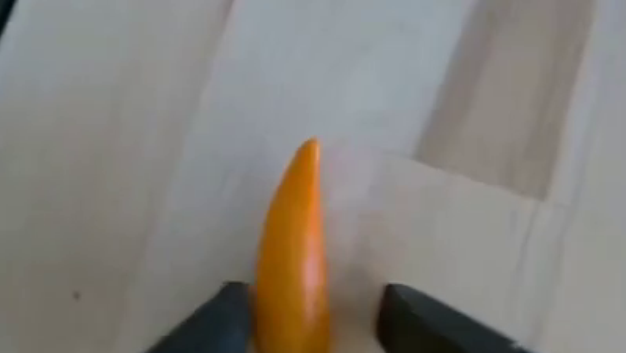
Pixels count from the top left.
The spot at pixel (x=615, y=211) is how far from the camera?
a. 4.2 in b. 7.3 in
a
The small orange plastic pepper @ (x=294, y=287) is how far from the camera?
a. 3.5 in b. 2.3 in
a
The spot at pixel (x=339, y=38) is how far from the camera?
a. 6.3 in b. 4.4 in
b
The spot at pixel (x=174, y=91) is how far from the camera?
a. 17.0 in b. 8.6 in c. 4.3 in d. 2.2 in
c
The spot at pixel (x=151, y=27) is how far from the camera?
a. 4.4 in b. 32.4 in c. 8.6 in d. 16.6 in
a
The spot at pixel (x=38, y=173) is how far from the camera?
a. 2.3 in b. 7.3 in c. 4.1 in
c
